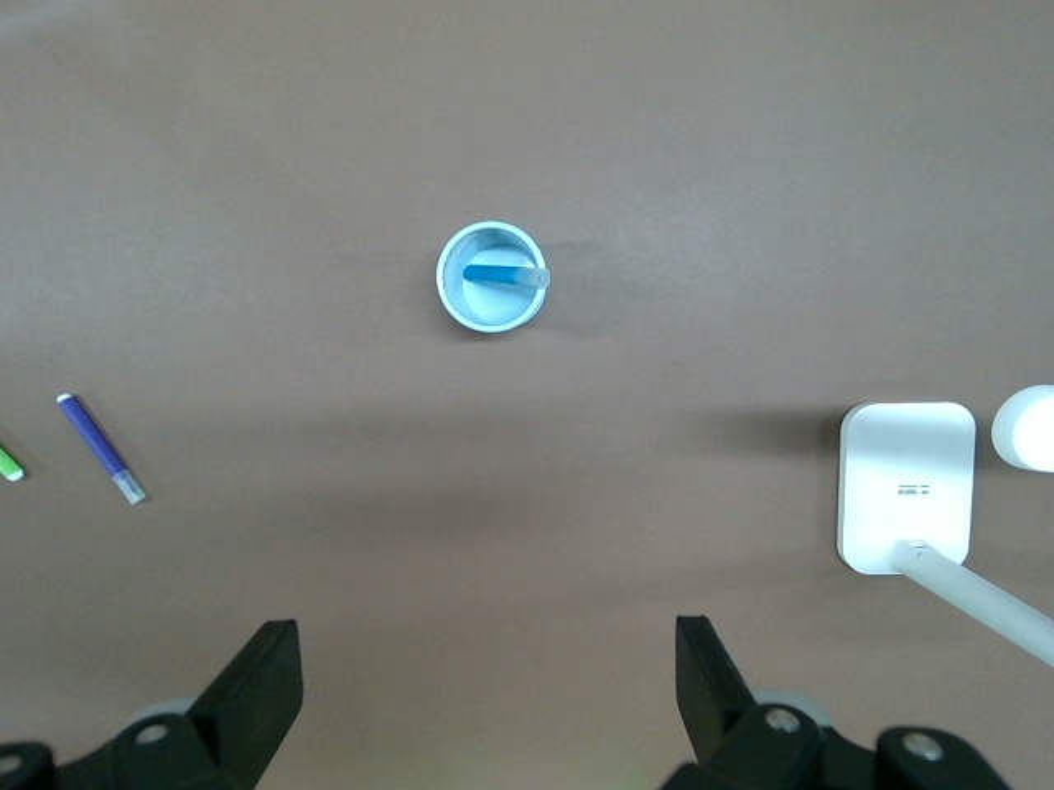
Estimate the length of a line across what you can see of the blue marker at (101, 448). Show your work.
Physical size: about 13.1 cm
Edge pixels: (63, 395), (139, 500)
Size in the image = sqrt((139 - 63)^2 + (500 - 395)^2) = 130 px
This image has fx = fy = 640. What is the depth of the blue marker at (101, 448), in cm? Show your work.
Distance = focal length * physical size / size in the image = 640 * 13.1 / 130 = 64.5 cm
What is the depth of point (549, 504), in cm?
64.3
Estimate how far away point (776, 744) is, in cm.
9.8
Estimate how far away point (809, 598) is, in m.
0.64
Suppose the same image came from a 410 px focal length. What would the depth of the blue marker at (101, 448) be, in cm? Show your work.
Distance = focal length * physical size / size in the image = 410 * 13.1 / 130 = 41.3 cm
